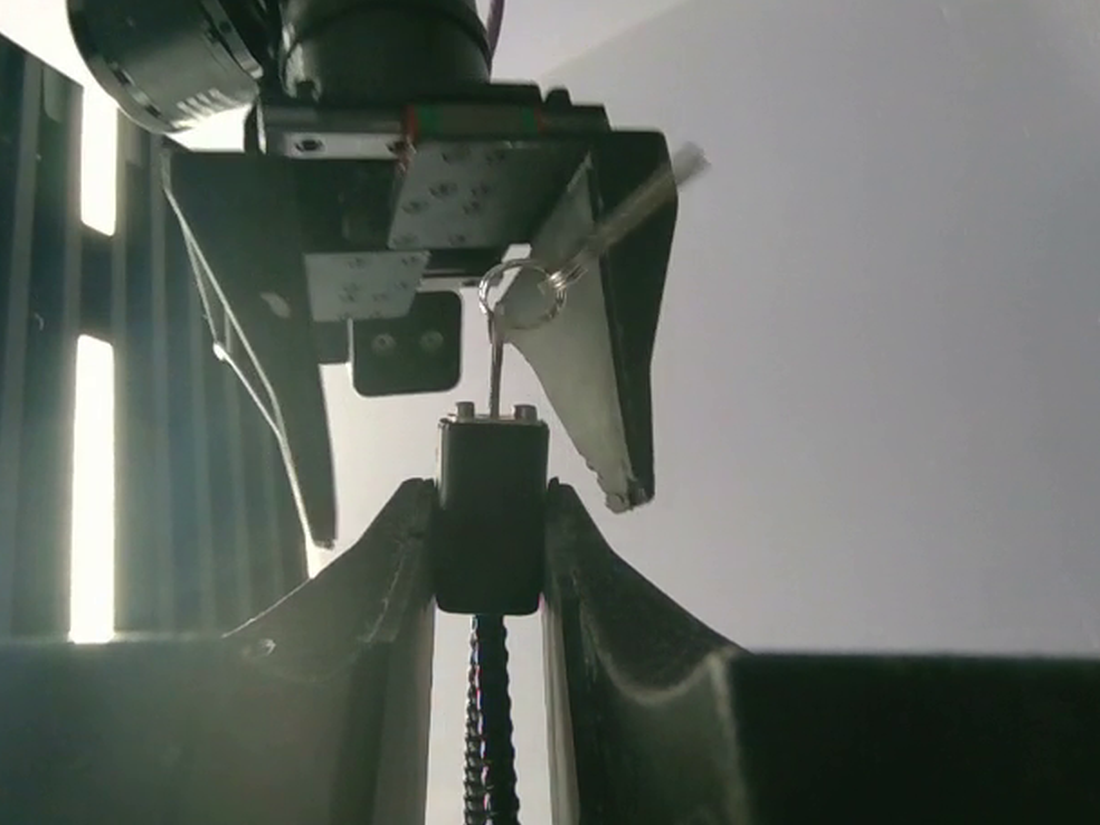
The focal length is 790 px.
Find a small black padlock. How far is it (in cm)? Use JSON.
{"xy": [491, 516], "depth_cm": 13.1}
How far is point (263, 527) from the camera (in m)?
2.770
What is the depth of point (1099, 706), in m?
0.032
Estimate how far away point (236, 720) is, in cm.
4.5
